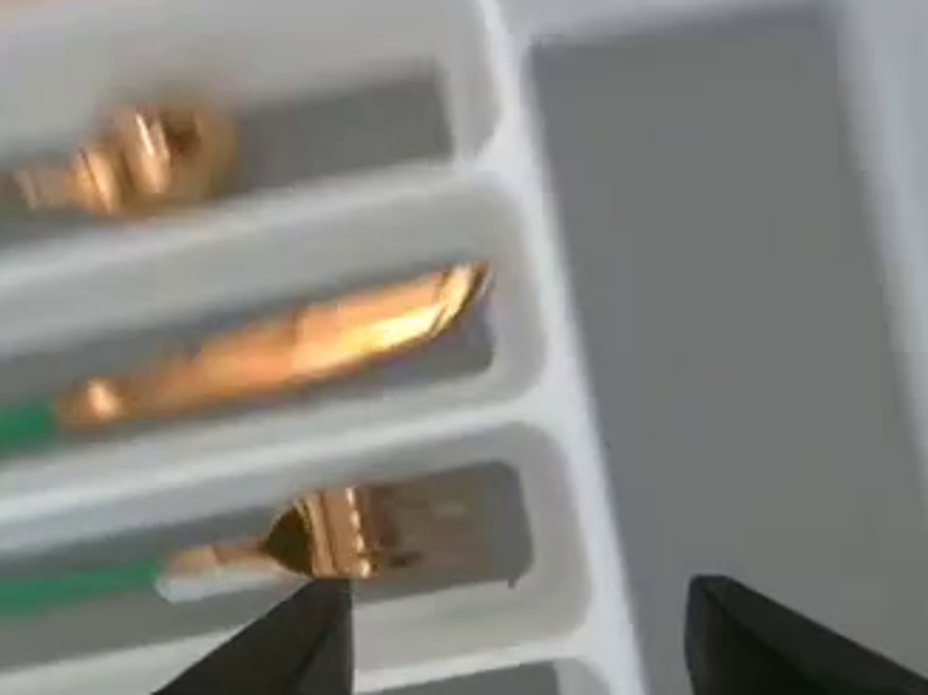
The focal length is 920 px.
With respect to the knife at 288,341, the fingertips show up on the right side of the frame.
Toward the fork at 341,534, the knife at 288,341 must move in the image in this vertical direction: down.
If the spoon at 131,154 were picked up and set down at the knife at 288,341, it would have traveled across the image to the right.
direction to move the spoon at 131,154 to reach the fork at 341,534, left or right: right
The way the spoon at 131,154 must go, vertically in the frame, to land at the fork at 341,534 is down.
